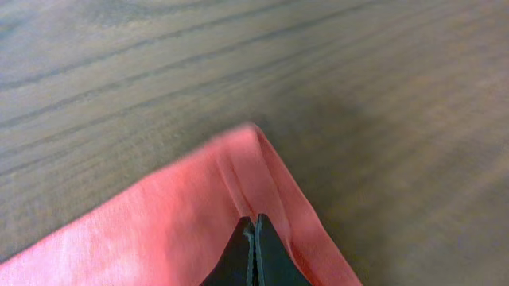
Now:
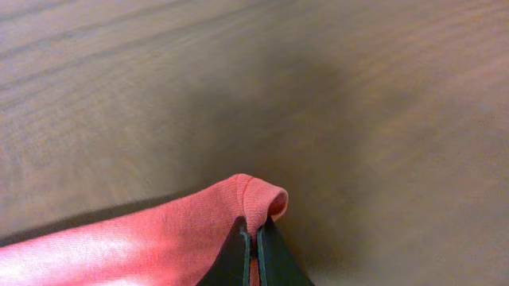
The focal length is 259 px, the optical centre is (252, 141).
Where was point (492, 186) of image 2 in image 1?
out of view
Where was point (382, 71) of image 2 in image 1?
[456, 120]
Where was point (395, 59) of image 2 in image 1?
[471, 107]
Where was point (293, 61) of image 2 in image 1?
[352, 110]
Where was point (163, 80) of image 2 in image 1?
[210, 131]
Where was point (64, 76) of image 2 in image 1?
[110, 126]
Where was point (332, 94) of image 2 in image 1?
[398, 147]
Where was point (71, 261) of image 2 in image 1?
out of view
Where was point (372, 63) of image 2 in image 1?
[443, 111]
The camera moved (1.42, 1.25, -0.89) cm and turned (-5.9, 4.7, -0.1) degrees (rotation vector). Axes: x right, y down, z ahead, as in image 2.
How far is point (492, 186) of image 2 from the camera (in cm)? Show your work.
Match in image 1: out of view, so can't triangulate
Estimated depth ≈ 10.5 cm
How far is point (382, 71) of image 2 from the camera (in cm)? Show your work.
Match in image 1: (456, 120)
Lens distortion: small
Corrected for the turn = (456, 120) rotated by (5.9, -4.7, 0.1) degrees = (426, 95)
Parallax in x = 426 - 382 = 44 px
Pixels from centre = 426 - 252 = 174 px
Depth = (focal length × move right - pixels from centre × move ahead) / parallax = (259 × 1.42 - 174 × (-0.89)) / 44 = (367.78 - (-154.86)) / 44 = 522.64 / 44 = 11.9 cm
